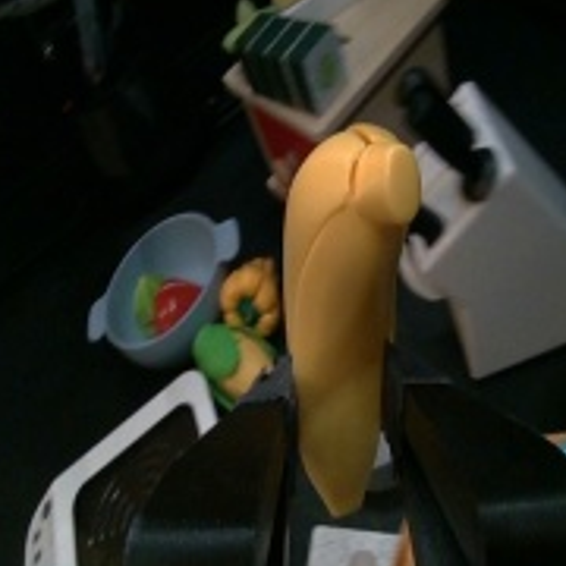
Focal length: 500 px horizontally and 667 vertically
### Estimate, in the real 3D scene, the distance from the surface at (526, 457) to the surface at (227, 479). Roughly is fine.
The distance is about 5 centimetres.

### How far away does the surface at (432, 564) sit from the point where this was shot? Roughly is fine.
That's 10 centimetres.

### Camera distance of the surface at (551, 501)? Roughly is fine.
I'd say 7 centimetres.

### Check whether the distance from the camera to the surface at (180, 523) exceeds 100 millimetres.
no

